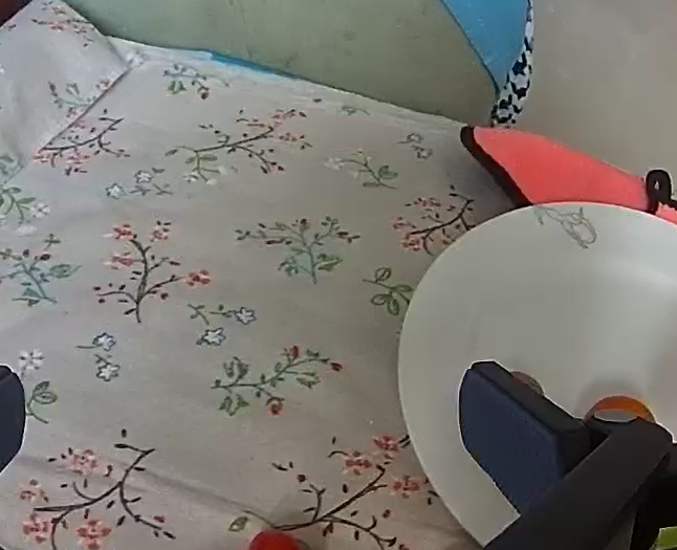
Query: Is point (191,350) at a shallower depth than point (320,203)?
Result: Yes.
Query: Tell me the distance from the viewpoint to point (427,305).
Result: 33 cm.
Query: Does the gap between the lens and point (130,333) exceed 20 cm?
Result: Yes.
Query: what depth is point (355,459) at
Result: 29 cm.
Query: How far from the camera would you say point (254,431) is?
Result: 30 cm.
Query: Estimate how far from the lens point (59,287) is.
Result: 33 cm.
Query: Report the point-to-point distance between point (130,333) and point (355,459).
Result: 11 cm.
